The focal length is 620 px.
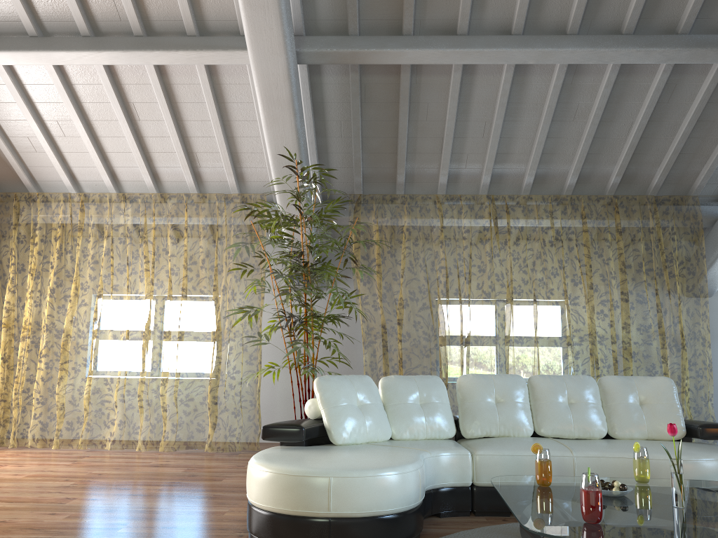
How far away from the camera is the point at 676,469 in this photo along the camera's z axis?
97.0 inches

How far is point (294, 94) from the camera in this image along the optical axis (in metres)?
4.78

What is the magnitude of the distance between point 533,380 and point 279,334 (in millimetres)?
3465

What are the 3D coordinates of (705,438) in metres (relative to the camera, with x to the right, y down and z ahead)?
(2.15, 1.05, 3.86)

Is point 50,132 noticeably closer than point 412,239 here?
Yes

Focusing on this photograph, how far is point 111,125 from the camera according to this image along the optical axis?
5.82 meters

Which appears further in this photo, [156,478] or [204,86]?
[204,86]

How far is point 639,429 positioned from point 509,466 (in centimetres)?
105

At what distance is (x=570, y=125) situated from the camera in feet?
18.7

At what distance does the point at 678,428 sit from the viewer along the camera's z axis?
3950 mm

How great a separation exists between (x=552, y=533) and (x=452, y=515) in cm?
159

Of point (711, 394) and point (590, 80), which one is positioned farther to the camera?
point (711, 394)

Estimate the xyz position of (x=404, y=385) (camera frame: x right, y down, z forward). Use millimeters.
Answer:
(297, 766, 4078)

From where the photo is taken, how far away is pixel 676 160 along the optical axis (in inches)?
236

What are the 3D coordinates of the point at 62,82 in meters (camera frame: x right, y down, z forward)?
(-2.56, -1.61, 5.37)

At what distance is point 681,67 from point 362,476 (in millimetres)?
4389

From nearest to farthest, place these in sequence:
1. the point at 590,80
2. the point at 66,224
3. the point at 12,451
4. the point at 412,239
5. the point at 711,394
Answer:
the point at 590,80, the point at 12,451, the point at 711,394, the point at 412,239, the point at 66,224

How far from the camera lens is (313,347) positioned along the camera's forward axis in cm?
492

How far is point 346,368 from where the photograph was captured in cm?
691

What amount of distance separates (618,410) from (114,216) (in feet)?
42.2

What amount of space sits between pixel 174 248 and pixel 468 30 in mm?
10501

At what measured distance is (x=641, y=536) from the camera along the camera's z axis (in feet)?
6.61

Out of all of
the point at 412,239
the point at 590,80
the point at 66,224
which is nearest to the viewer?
the point at 590,80
